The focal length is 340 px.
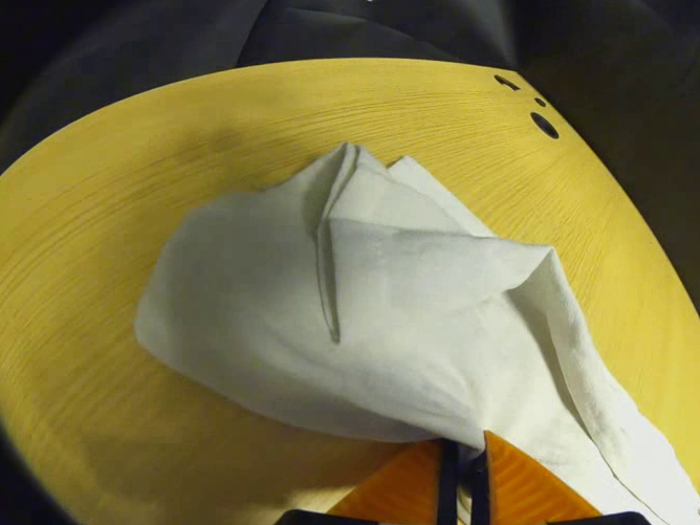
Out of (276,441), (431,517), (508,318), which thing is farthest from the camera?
(508,318)

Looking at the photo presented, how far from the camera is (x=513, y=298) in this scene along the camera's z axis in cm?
18.4

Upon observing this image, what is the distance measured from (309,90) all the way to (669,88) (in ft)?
1.472

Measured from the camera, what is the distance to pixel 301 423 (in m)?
0.122

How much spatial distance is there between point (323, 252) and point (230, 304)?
5.0 centimetres

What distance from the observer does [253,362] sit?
124mm

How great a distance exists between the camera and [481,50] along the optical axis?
0.428 m

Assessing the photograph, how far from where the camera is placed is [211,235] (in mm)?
140

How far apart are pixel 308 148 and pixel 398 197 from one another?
67 mm

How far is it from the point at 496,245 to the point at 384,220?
0.068m

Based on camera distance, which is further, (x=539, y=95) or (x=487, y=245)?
(x=539, y=95)

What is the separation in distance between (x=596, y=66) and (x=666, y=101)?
121mm

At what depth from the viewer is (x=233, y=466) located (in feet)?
0.354

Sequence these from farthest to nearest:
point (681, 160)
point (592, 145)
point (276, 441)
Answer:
point (592, 145)
point (681, 160)
point (276, 441)

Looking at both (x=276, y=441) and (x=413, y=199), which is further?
(x=413, y=199)

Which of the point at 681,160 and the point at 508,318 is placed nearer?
the point at 508,318

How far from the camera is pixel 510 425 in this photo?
139mm

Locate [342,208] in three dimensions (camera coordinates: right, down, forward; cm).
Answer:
(-0.5, -3.1, 17.1)

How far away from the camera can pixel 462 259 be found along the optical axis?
0.169 meters

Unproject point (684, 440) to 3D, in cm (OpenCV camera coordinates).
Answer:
(34.1, 22.5, 17.2)

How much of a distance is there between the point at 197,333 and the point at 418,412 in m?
0.097

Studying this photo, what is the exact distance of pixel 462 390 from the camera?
0.139m

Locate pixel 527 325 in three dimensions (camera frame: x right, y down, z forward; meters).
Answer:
(0.104, 0.043, 0.175)
